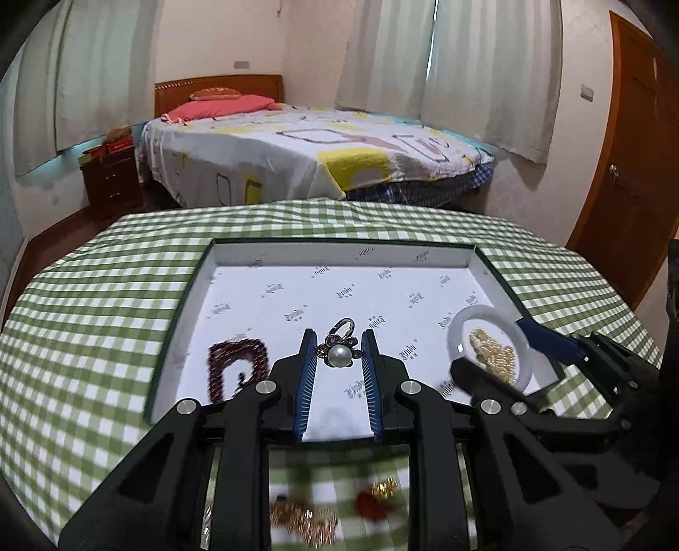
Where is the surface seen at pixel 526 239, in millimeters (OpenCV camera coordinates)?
(436, -81, 498)

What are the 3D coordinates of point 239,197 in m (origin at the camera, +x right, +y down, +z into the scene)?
(-0.285, -0.216, 0.684)

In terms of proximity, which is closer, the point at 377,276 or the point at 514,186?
the point at 377,276

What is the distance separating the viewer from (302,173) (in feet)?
1.622

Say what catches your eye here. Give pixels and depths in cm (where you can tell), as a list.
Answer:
- gold chain (492, 354)
- dark red bead bracelet (238, 367)
- tray (482, 265): 29.9 cm

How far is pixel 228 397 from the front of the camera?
165mm

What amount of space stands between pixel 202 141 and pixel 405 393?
1002 mm

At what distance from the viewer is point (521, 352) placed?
0.464 feet

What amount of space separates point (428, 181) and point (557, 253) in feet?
1.651

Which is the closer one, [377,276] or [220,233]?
[377,276]

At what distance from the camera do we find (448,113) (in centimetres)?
136.3

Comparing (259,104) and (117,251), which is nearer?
(117,251)

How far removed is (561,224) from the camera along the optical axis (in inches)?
47.57

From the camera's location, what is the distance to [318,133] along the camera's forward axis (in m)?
0.698

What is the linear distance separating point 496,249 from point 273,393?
420 mm

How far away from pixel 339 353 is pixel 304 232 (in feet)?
0.827

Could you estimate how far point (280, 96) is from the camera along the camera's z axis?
2.282 meters

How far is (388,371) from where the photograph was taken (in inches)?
3.54
